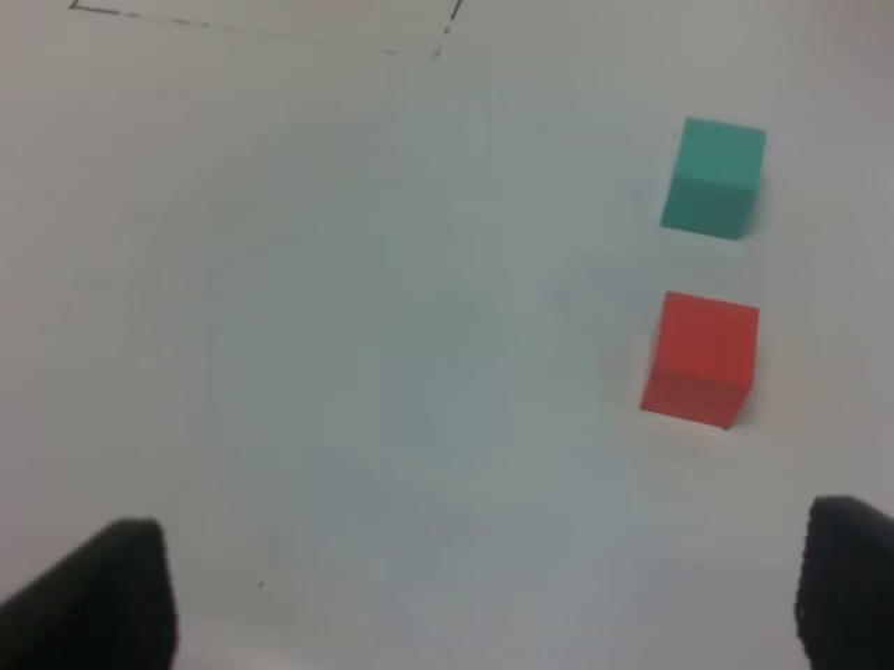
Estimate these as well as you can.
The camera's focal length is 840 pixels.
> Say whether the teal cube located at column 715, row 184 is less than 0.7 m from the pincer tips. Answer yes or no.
yes
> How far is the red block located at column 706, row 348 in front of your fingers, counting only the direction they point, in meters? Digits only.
0.225
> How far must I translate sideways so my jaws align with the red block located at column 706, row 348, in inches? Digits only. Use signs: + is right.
+4.1
